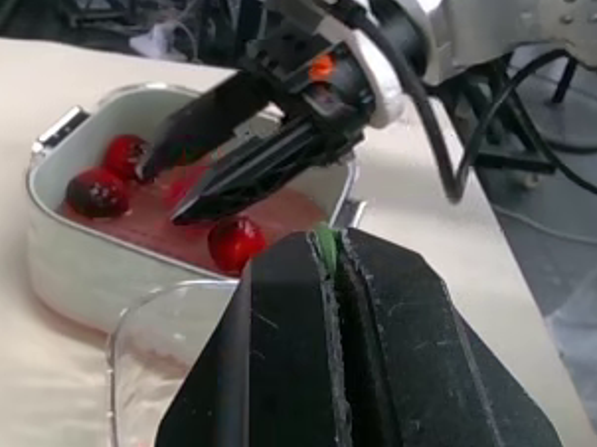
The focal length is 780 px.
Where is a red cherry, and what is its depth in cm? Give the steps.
Location: (238, 238)
Edge pixels: (214, 261), (255, 223)
Size in the image = sqrt((255 - 214)**2 + (261 - 223)**2) = 56 px
True size ~ 2.6 cm
Distance = focal length * true size / size in the image = 780 * 2.6 / 56 = 36.2 cm
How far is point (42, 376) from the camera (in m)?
0.359
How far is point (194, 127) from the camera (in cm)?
36.4
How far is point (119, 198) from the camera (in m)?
0.388
